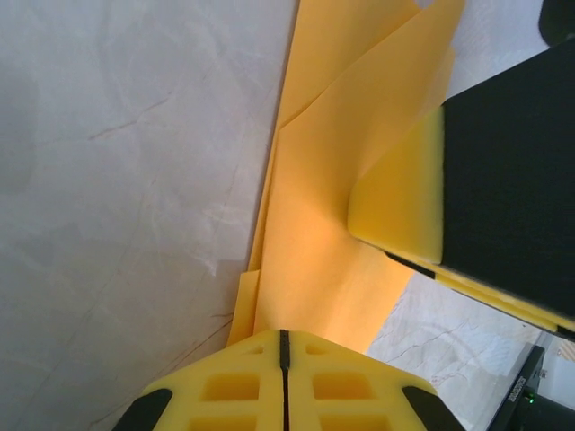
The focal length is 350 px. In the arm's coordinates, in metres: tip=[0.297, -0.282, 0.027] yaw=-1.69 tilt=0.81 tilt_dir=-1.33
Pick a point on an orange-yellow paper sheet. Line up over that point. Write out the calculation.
Orange-yellow paper sheet: at (370, 62)
Where the gripper would land: (261, 336)
Gap right in the image ~ 0.044 m
Gap up in the image ~ 0.079 m
Image right, in the arm's axes = (cos(yaw), sin(yaw)) = (cos(-1.69), sin(-1.69)) = (-0.119, -0.993)
Image up, in the arm's axes = (-sin(yaw), cos(yaw)) = (0.993, -0.119)
Move = gap right * image right + gap up * image up = 0.044 * (-0.119, -0.993) + 0.079 * (0.993, -0.119) = (0.073, -0.053) m
Goal = tip + move = (0.297, -0.282) + (0.073, -0.053) = (0.370, -0.335) m
Distance to move = sqrt(0.073**2 + (-0.053)**2) = 0.090 m
Lined up before moving (within 0.02 m)? 0.090 >= 0.02, so no
